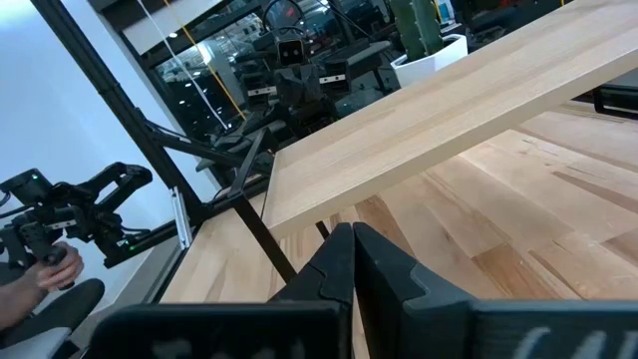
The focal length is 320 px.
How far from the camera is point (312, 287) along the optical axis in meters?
0.062

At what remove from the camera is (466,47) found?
56.0 cm

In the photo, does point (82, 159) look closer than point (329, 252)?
No

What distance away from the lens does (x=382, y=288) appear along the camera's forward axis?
0.227 ft

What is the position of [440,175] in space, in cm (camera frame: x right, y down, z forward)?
(16.8, -0.8, 47.7)

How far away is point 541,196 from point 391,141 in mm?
204

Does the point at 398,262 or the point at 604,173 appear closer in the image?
the point at 398,262

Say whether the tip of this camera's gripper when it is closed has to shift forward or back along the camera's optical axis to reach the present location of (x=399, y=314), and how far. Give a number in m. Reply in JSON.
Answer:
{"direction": "back", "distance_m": 0.050}

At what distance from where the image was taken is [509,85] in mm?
239

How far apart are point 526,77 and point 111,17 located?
14.142ft

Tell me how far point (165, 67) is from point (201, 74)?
39.0 centimetres

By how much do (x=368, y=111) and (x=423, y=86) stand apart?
0.212 feet

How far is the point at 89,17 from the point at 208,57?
1075mm

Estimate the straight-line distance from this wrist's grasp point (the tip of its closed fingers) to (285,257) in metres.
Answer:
0.131

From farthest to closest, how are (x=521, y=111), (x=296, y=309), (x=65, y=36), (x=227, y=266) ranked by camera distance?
(x=65, y=36) > (x=227, y=266) > (x=521, y=111) > (x=296, y=309)

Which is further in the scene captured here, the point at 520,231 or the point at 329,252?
the point at 520,231

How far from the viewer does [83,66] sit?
64.4 cm

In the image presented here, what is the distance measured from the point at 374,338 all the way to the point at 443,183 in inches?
16.11

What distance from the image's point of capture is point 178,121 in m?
3.713

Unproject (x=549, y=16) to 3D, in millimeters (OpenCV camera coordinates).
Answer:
(248, -182, 354)

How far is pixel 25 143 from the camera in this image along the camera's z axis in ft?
6.694

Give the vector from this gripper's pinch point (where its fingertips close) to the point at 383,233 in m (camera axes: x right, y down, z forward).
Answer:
(0.063, 0.050, 0.309)

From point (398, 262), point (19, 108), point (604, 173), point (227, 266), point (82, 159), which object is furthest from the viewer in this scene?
point (82, 159)

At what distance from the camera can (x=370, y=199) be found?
0.511 m

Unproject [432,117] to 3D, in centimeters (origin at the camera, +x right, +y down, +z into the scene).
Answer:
(8.5, -5.1, 25.9)

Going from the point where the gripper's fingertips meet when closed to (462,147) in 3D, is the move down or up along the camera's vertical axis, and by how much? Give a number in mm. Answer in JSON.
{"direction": "up", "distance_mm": 41}

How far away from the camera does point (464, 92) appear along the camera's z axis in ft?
0.897
